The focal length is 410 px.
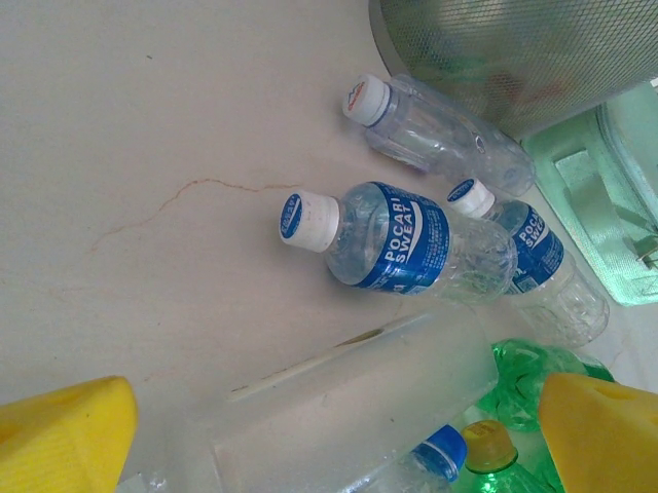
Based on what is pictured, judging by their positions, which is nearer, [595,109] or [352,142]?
[352,142]

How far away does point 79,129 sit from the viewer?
0.196 metres

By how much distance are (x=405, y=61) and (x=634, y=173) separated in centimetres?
24.6

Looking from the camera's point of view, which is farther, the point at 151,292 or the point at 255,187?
the point at 255,187

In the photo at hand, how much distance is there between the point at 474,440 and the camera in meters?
0.247

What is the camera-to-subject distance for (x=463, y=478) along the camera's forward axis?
9.86 inches

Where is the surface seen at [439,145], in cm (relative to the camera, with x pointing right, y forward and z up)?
(8.1, 29.8, 7.4)

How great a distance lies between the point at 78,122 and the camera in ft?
0.647

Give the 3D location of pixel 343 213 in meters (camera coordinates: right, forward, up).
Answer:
(0.008, 0.217, 0.018)

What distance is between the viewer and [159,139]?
0.218 metres

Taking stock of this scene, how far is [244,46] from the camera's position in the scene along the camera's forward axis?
270 millimetres

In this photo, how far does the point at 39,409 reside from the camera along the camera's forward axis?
76mm

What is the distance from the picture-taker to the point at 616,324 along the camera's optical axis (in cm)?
46.2

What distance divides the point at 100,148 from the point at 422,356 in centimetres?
19.3

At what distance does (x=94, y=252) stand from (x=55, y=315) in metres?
0.032

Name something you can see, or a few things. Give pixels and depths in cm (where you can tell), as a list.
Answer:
- clear white-capped bottle (442, 134)
- translucent clear bottle (370, 401)
- blue-labelled Pocari Sweat bottle (411, 241): 21.7 cm

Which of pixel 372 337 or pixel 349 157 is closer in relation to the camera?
pixel 372 337

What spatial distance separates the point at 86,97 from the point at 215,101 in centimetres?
6.9
